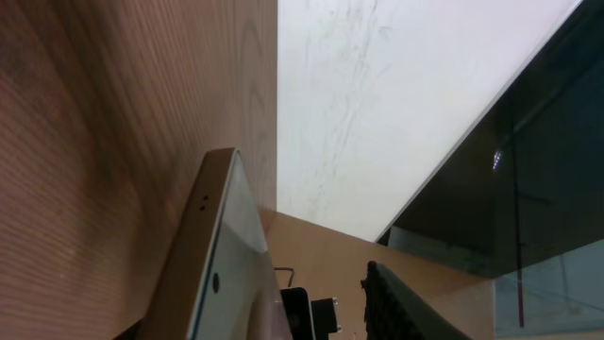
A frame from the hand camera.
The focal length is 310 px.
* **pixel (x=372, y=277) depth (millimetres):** 87
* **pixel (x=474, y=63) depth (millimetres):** 431
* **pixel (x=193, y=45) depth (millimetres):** 279
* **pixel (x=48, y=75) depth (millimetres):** 160
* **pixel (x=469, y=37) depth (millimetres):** 405
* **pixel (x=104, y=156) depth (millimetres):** 217
